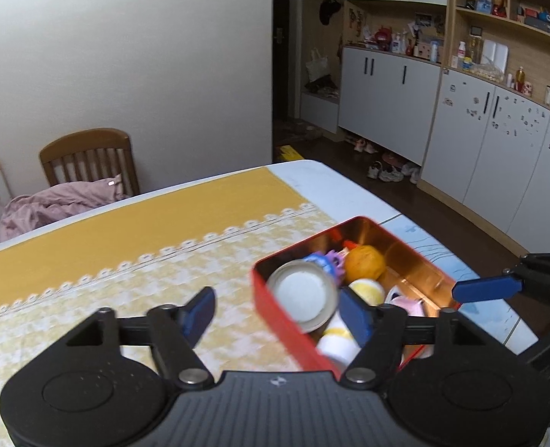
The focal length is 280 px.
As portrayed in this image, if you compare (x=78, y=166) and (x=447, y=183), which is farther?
(x=447, y=183)

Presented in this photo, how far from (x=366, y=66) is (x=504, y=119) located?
1.217 m

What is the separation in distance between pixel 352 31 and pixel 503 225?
2021 millimetres

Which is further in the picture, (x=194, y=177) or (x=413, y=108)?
(x=413, y=108)

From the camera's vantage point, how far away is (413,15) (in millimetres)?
1694

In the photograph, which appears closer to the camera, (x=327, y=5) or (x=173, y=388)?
(x=173, y=388)

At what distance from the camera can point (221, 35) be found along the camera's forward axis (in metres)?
0.988

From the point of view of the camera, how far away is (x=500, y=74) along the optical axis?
119.7cm

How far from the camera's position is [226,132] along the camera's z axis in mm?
1260

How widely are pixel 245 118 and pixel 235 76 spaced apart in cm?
21.2

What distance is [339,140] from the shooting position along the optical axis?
2702 mm

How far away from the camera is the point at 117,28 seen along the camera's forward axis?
0.757 m

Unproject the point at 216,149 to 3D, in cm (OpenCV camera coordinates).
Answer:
(-27.5, -34.5, 128.0)

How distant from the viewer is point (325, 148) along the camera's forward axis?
8.517 feet

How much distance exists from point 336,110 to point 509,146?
1672 mm

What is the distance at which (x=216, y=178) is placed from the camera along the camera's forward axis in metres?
0.586

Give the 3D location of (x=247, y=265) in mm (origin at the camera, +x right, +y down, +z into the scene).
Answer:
(-38, 57, 387)

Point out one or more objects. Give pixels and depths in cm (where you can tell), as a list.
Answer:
- red tin (280, 328): 27.3 cm
- red wrapper (349, 241)
- yellow checked cloth (127, 275): 36.3 cm
